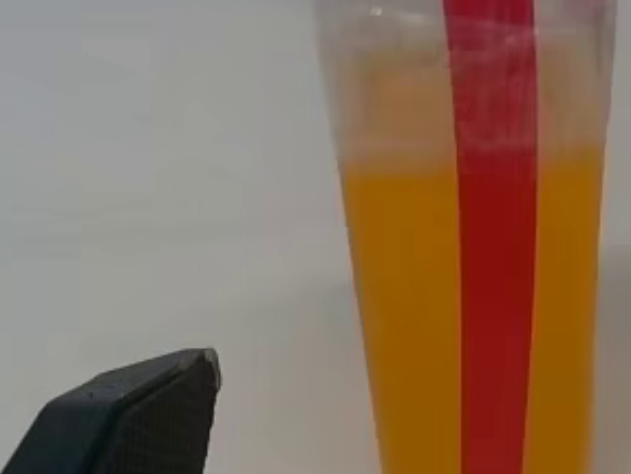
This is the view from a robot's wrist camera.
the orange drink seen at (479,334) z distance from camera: 0.153 metres
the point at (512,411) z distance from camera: 0.159 metres
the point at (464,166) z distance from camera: 0.140 metres
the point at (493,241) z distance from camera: 0.145 metres
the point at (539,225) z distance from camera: 0.144 metres
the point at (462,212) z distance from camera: 0.144 metres
